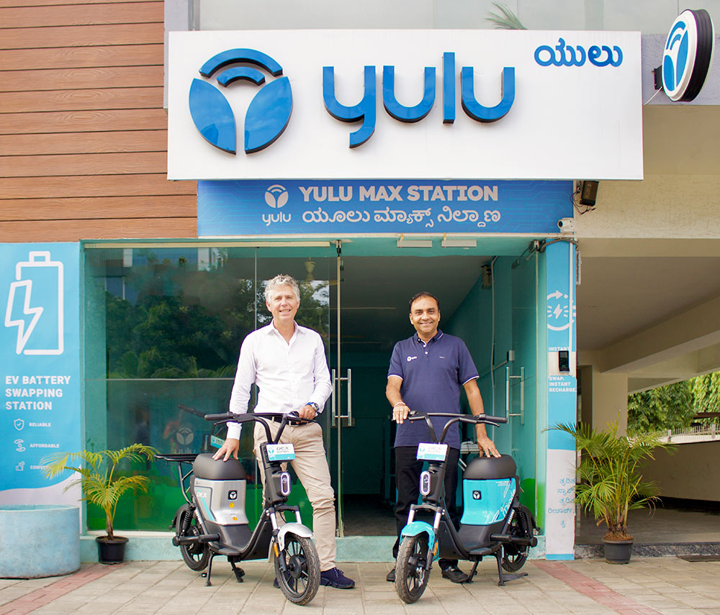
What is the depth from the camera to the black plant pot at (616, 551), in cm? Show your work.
Edges: (603, 551), (631, 551)
Physical size across the view ≈ 20.5 cm
Size in the image = 631 - 603 = 28 px
Focal length ≈ 780 px
Depth = focal length * physical size / size in the image = 780 * 20.5 / 28 = 571.1 cm
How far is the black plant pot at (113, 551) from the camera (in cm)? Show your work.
Edges: (95, 539), (128, 539)
Physical size across the view ≈ 23.8 cm
Size in the image = 128 - 95 = 33 px
Depth = focal length * physical size / size in the image = 780 * 23.8 / 33 = 562.5 cm
